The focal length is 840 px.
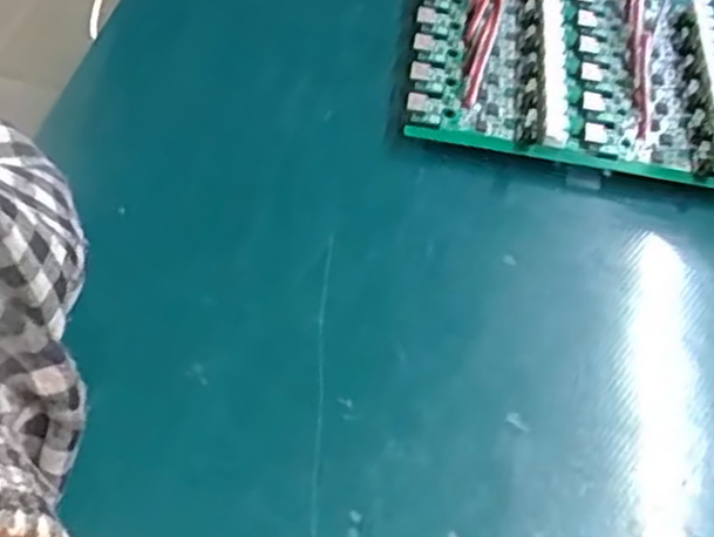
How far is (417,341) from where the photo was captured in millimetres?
251

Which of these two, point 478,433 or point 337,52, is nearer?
point 478,433

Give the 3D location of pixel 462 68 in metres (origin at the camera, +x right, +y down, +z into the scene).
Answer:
(0.039, -0.073, 0.309)

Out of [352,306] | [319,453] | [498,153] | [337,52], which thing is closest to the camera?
[319,453]

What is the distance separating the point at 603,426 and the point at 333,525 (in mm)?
83

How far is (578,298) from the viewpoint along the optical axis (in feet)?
0.883

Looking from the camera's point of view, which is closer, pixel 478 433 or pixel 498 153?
pixel 478 433

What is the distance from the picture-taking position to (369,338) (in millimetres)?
248

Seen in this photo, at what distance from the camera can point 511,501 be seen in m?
0.228

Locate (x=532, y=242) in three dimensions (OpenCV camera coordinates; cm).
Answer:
(5.8, -0.9, 27.8)

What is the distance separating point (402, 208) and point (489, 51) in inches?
2.94

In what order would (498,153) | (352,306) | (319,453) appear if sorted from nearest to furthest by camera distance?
(319,453) < (352,306) < (498,153)

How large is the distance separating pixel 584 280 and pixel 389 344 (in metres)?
0.070

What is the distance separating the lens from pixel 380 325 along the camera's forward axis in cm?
25.1

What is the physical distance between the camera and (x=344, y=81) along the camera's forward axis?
310mm

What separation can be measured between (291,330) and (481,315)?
0.059 meters

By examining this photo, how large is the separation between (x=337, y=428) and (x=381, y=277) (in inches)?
2.04

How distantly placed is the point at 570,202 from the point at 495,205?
28 millimetres

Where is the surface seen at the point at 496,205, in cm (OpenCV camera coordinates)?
(4.7, -2.1, 28.6)

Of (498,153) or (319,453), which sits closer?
(319,453)

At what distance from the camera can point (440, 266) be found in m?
0.268

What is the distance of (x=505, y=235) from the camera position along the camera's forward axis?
10.90 inches

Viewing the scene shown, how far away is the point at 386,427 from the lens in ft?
0.768
